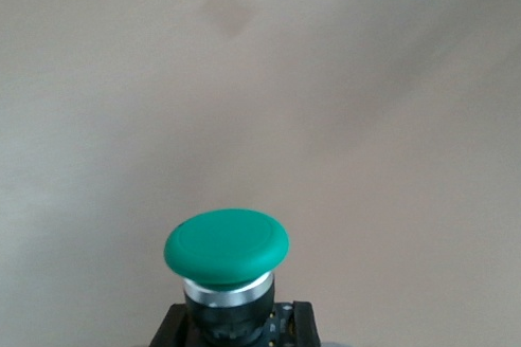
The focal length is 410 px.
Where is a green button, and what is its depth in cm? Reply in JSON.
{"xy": [219, 250], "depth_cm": 12.4}
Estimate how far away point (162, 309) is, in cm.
34.0
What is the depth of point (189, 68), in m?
0.274
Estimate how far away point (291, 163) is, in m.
0.307
